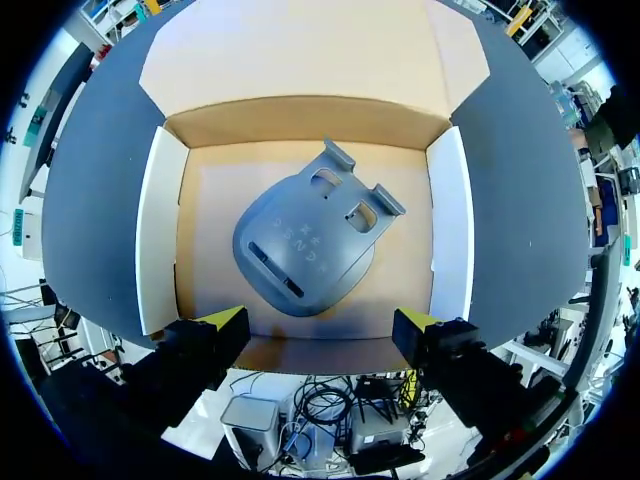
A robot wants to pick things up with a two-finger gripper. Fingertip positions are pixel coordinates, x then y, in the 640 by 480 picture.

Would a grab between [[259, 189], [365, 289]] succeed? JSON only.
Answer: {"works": true}

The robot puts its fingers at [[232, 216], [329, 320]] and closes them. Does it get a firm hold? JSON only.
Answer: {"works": true}

